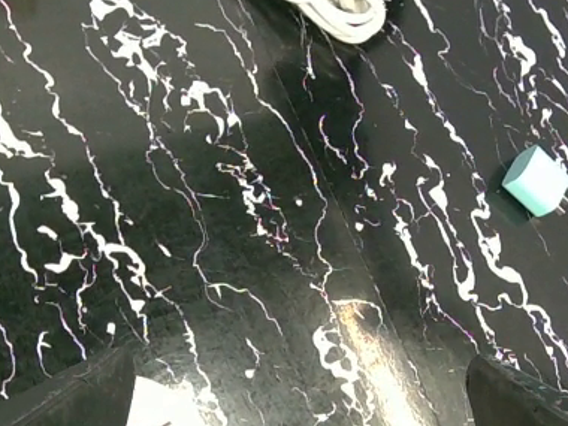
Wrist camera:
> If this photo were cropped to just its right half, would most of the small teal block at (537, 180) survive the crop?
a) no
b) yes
b
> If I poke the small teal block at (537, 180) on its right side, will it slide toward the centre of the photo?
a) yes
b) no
a
